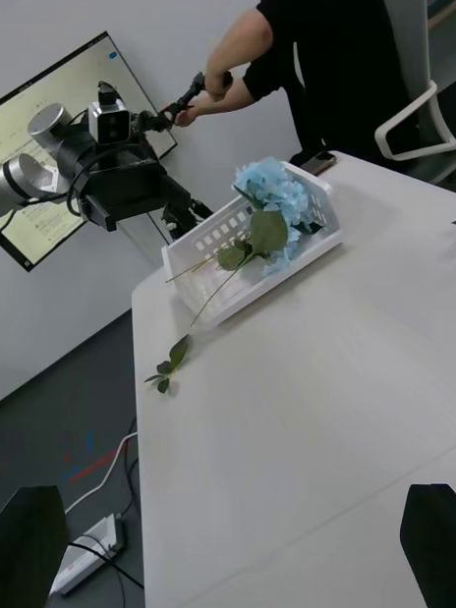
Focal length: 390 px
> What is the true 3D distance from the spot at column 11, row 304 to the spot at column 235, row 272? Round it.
approximately 223 centimetres
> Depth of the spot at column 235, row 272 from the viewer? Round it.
approximately 89 centimetres
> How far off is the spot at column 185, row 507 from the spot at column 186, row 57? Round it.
approximately 227 centimetres
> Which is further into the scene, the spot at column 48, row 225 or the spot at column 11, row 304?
the spot at column 11, row 304
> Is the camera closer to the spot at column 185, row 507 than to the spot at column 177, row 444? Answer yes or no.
yes
